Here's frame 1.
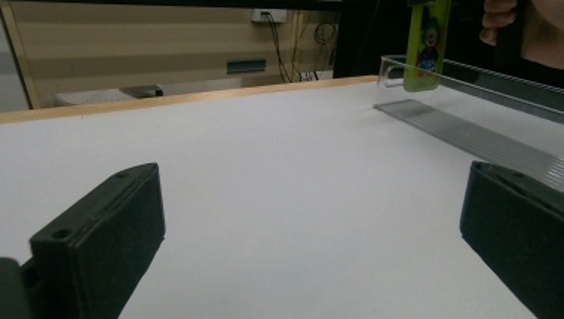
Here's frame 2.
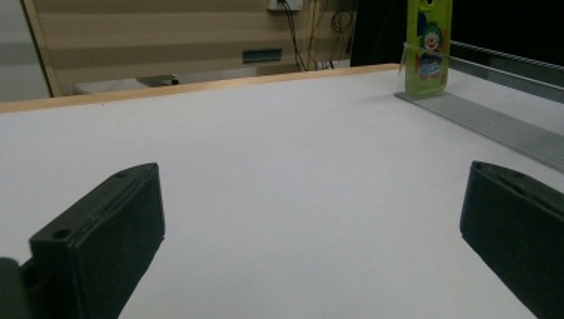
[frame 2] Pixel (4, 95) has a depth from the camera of 113.9 cm.
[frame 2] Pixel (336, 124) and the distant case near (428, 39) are 19.7 cm apart.
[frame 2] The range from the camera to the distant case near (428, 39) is 43.3 cm.
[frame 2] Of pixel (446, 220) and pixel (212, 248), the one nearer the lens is pixel (212, 248).
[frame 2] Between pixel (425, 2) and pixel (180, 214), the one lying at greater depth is pixel (425, 2).
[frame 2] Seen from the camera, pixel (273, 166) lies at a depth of 27.8 cm.
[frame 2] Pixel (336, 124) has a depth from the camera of 36.4 cm.
